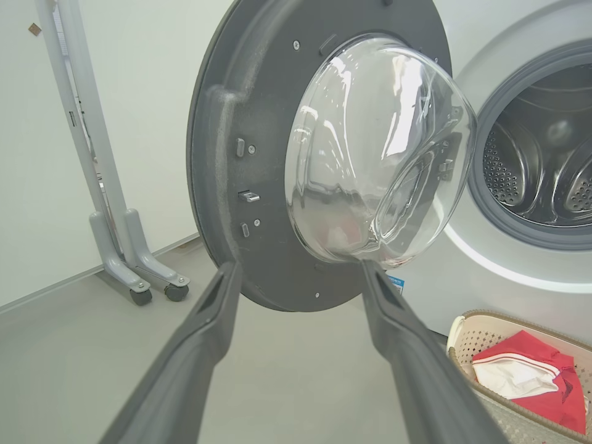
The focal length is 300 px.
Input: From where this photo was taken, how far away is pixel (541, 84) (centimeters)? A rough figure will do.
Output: 46 centimeters
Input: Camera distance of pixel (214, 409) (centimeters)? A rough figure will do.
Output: 45 centimeters
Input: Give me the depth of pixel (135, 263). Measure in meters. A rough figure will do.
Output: 0.68 meters
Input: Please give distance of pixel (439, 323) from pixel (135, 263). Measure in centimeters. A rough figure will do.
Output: 67 centimeters
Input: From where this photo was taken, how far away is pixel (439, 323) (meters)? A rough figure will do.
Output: 0.60 meters
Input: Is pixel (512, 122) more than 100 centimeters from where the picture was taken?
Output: No
